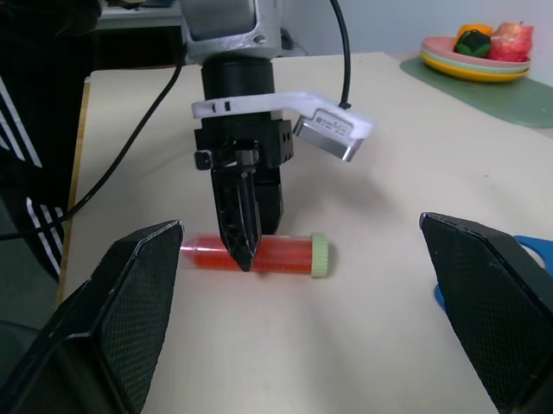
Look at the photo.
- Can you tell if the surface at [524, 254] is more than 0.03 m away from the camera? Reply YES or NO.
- YES
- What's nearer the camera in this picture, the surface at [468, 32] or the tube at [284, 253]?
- The tube at [284, 253]
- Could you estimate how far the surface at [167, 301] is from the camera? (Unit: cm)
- 8.7 cm
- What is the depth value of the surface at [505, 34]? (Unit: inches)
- 24.4 in
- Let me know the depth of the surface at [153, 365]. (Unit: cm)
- 7.5 cm
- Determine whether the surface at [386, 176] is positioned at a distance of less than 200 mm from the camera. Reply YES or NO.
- NO
